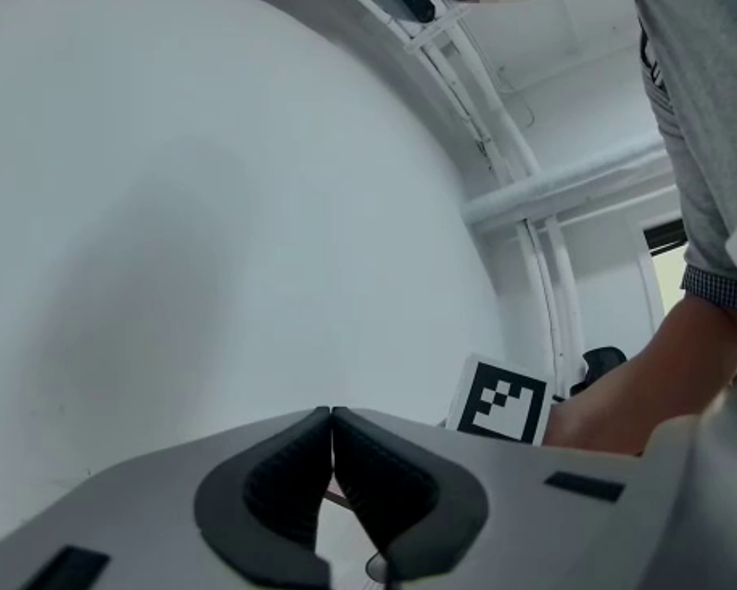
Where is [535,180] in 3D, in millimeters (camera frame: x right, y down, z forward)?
(999, -654, 1250)

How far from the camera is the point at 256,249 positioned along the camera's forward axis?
1.306 ft

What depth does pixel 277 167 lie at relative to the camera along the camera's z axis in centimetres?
47.7

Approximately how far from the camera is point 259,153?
0.45 meters

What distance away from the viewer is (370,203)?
735 mm

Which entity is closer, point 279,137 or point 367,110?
point 279,137

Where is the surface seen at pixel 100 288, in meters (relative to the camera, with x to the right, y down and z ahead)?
(-0.334, -0.006, 0.196)

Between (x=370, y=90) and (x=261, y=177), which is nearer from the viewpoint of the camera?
(x=261, y=177)

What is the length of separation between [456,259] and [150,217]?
120.5 cm

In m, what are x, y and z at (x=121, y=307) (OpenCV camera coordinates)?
(-0.311, 0.019, 0.215)

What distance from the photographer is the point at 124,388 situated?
0.651 feet

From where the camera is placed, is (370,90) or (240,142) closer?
(240,142)

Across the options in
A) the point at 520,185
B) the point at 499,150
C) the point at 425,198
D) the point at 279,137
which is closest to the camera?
the point at 279,137

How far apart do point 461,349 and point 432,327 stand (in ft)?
0.88

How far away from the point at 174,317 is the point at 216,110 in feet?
1.48

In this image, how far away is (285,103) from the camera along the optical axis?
1.794 feet

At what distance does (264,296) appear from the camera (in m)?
0.39

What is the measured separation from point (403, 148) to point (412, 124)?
37.3cm

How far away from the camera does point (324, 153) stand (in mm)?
620

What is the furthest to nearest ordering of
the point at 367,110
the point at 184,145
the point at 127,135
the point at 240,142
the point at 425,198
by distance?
1. the point at 425,198
2. the point at 367,110
3. the point at 240,142
4. the point at 184,145
5. the point at 127,135

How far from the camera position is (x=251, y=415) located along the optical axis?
0.32m

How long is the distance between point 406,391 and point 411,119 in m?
1.44

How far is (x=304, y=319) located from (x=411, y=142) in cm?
115.5
